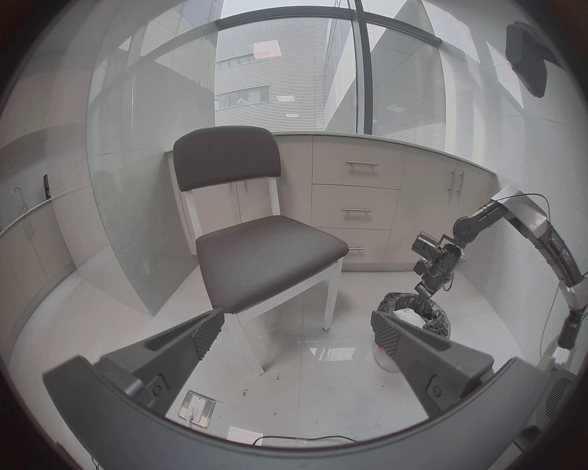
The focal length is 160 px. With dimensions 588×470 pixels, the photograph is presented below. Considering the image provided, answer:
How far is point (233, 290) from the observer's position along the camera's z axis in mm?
280

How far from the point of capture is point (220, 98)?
952 mm

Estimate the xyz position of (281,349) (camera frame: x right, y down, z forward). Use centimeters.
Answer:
(-5.1, 46.6, 56.0)

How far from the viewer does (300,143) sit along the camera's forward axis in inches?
25.21

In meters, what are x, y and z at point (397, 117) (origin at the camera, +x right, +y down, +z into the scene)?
(0.762, -0.868, 0.862)

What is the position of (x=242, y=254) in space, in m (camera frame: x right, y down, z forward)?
(-0.130, 0.047, 0.390)

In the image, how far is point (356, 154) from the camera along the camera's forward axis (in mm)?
640

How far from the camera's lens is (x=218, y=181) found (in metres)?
0.499

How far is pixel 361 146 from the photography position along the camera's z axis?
61.9 cm

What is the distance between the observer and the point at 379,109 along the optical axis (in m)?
0.858

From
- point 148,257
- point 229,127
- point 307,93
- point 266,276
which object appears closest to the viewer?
point 266,276

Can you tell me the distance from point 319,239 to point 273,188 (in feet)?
1.121

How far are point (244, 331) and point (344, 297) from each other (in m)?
0.540

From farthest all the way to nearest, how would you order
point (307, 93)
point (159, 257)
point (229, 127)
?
point (307, 93) > point (159, 257) > point (229, 127)

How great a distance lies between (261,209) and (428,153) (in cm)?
90.9

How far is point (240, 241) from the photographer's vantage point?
45.6 centimetres

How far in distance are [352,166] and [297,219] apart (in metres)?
0.372

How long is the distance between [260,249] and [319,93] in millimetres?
1227

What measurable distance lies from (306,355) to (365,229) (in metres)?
0.667

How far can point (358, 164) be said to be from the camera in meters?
0.660

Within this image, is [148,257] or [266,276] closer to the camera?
[266,276]

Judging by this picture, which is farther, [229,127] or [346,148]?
[346,148]

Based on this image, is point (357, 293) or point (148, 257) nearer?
point (148, 257)
